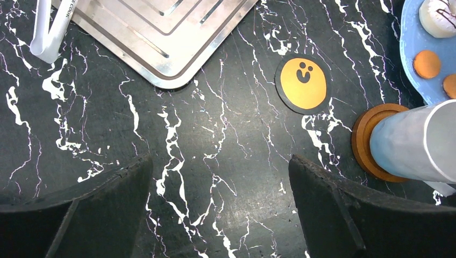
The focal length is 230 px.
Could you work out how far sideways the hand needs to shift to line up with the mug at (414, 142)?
Right by 202 mm

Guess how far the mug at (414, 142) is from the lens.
Roughly 240 mm

